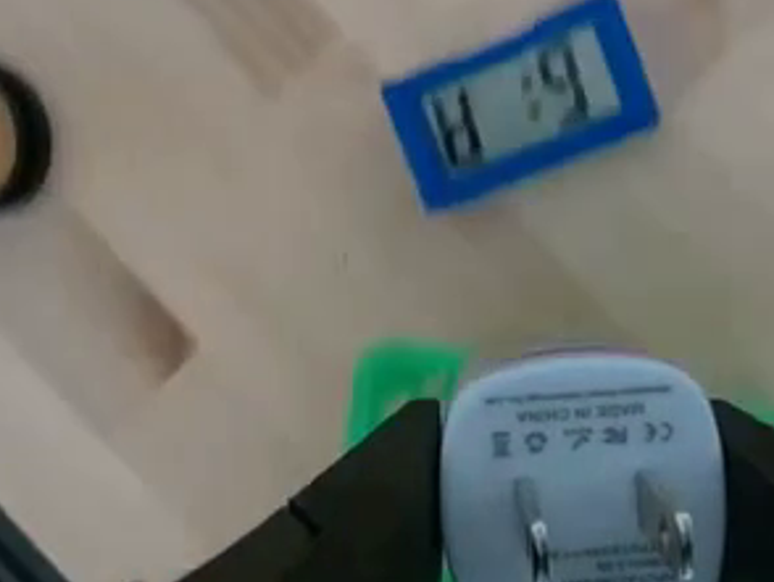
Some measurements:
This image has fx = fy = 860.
On the image's horizontal axis, does the green tray located at 401,380 fall left or right of the blue digital clock?
left
In terms of the image's left and right, which way does the white plug adapter go to reach the green tray located at 401,380?
left
Vertically in the frame, which direction is the blue digital clock from the white plug adapter: down or up?
up
In the image, should the blue digital clock move up or down to reach the green tray located at 401,380?
down
Is the blue digital clock less broad than 2 cm? Return a boolean.
false
which direction in depth does the green tray located at 401,380 travel to get to the white plug adapter: farther from the camera or closer to it?
closer
